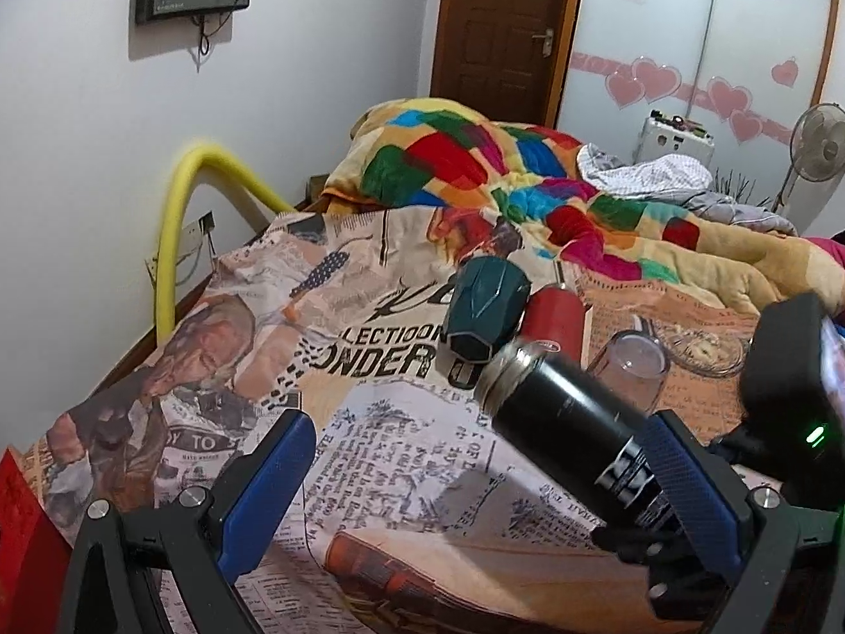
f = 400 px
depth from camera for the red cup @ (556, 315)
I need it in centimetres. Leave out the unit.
33.9
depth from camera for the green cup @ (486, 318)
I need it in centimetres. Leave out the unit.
33.6
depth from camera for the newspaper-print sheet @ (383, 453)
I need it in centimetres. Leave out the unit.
27.9
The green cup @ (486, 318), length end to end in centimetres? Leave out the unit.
10.2
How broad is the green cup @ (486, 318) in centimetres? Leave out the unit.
6.3
